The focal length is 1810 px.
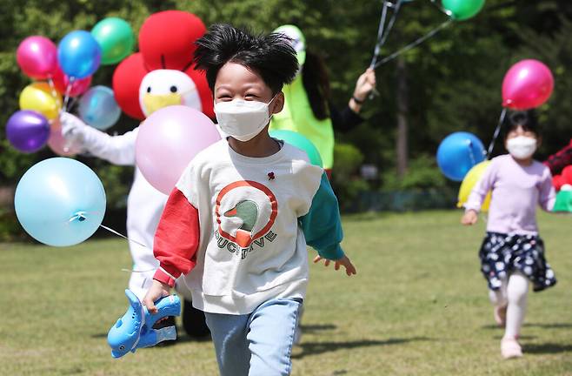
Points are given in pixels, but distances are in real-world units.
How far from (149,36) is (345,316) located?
5.03m

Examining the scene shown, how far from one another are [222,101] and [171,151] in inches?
58.5

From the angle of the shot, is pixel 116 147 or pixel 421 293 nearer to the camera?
pixel 116 147

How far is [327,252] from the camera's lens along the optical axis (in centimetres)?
781

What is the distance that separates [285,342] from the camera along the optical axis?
22.4ft

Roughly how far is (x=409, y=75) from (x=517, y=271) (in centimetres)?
5819

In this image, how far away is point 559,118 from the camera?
67187 mm

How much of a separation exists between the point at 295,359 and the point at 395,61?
56.1 m

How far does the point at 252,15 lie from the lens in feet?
145

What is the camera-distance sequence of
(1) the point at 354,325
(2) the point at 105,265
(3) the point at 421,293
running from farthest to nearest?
(2) the point at 105,265
(3) the point at 421,293
(1) the point at 354,325

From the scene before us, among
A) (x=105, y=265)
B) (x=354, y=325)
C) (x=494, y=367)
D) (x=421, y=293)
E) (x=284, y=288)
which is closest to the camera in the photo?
(x=284, y=288)

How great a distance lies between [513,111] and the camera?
1349cm

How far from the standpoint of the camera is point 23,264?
95.1 feet

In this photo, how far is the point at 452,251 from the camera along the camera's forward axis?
29.2m

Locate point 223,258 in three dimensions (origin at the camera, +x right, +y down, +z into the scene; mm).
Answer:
(-243, 277, 7055)

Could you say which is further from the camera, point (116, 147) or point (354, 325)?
point (354, 325)

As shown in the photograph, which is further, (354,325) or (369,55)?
(369,55)

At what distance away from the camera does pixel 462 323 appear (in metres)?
15.0

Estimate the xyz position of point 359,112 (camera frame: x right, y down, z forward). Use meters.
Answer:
(0.52, -0.54, 12.87)

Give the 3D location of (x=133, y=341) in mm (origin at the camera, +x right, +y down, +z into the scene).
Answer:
(-574, 577, 6793)

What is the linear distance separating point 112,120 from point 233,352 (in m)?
7.83

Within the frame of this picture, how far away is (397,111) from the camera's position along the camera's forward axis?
66812 mm

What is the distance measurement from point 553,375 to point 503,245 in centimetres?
220
